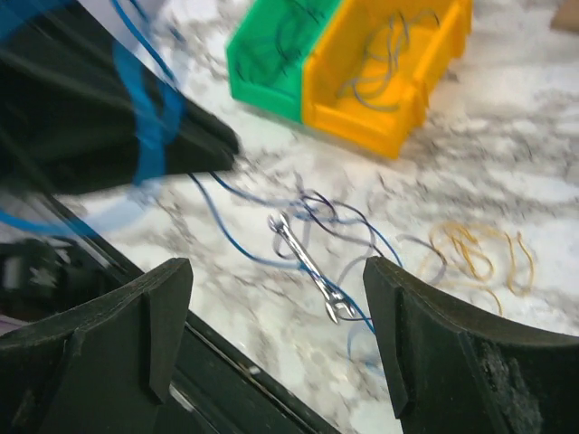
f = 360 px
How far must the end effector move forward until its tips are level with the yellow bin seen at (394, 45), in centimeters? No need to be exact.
34 cm
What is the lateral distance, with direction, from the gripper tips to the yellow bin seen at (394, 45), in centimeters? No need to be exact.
right 13 cm
